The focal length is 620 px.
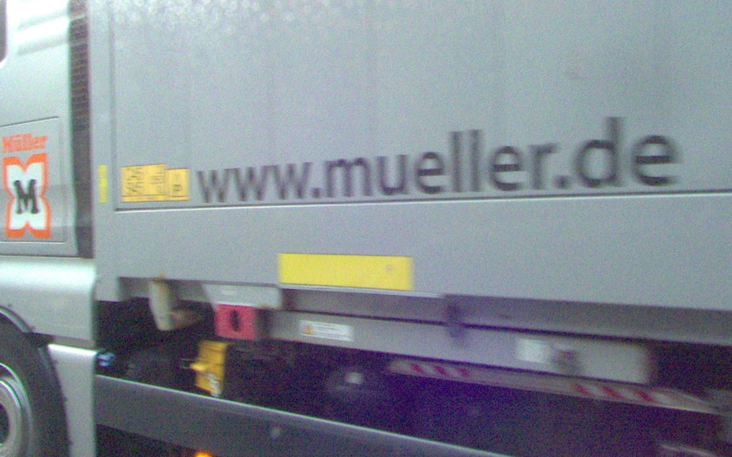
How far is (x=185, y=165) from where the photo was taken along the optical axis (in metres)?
2.26

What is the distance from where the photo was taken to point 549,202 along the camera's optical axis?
5.17 feet

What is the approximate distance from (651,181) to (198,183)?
1.50 m

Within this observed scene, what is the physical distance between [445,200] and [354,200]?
0.27m

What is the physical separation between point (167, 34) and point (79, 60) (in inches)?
23.9

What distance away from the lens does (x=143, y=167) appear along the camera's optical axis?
7.88 ft

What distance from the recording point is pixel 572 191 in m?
1.49

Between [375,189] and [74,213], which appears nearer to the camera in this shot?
[375,189]

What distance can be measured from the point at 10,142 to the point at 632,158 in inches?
107

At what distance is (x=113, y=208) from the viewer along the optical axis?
2.45 m

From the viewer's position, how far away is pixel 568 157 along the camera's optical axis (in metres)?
1.45

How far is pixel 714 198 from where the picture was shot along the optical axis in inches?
50.7

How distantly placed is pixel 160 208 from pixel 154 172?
0.15 meters

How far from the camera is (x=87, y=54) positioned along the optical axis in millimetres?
2514

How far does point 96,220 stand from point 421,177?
4.85 feet

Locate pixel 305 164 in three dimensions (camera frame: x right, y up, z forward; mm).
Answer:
(-194, 197, 1965)

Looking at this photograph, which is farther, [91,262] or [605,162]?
[91,262]

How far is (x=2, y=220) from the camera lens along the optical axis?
3037mm

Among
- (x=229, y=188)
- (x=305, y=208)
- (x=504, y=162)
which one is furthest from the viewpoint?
(x=229, y=188)

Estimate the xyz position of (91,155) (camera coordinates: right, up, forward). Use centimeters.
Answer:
(-112, 28, 251)

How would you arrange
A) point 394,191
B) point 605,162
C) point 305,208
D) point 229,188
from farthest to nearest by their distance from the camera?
point 229,188, point 305,208, point 394,191, point 605,162

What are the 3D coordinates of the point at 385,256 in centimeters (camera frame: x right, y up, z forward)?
(6, -8, 184)

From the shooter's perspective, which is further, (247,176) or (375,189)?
(247,176)
